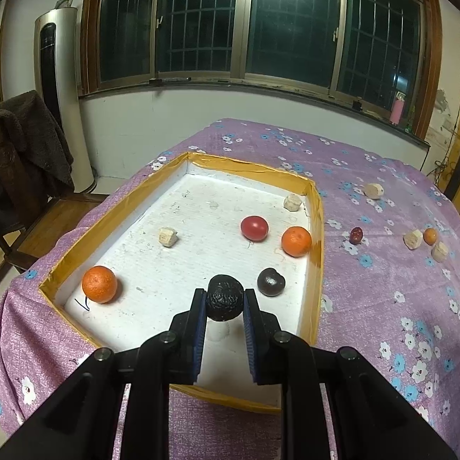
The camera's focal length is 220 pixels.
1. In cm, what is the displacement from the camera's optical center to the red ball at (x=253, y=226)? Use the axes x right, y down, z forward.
(3.2, -1.3, 24.2)
